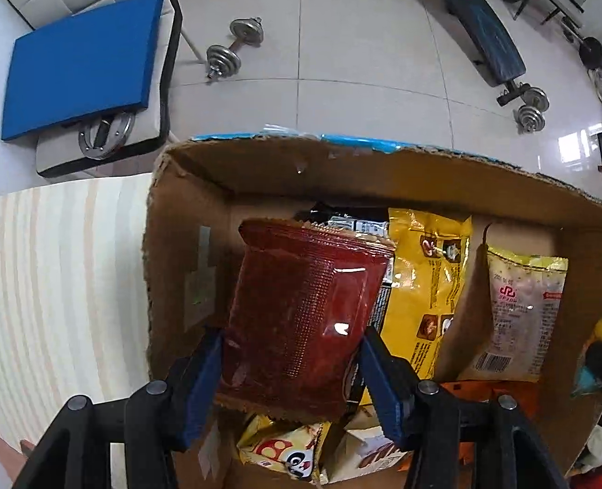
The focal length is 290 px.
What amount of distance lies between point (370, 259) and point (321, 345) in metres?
0.037

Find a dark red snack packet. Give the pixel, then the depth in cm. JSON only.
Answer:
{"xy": [301, 318], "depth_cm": 10.2}

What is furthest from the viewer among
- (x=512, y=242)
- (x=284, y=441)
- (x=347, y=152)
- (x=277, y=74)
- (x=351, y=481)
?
(x=277, y=74)

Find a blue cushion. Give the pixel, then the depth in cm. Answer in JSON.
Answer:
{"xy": [83, 62], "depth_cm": 38.2}

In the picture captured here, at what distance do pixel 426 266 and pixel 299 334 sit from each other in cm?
10.2

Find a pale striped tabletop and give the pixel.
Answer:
[32, 276]

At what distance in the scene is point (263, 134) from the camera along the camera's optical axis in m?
0.089

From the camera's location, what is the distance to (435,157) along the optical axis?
0.093 meters

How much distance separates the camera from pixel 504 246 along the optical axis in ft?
0.675

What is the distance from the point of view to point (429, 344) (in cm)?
16.5

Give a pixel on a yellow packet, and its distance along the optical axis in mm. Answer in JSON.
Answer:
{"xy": [424, 285], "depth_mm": 163}

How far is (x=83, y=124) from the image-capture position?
482mm

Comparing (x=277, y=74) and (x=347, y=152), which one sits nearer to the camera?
(x=347, y=152)

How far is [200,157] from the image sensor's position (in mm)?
104

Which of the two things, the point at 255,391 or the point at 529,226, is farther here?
the point at 529,226

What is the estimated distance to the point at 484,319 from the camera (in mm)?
204

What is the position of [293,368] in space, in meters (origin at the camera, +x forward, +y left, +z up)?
(0.102, 0.003, -0.047)

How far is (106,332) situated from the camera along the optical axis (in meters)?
0.213

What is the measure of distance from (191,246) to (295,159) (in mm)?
66

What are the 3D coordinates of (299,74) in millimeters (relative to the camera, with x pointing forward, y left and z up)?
(910, 1, 622)

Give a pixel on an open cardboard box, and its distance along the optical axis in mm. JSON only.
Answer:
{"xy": [176, 267], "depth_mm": 117}

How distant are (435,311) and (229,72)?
104.8 cm
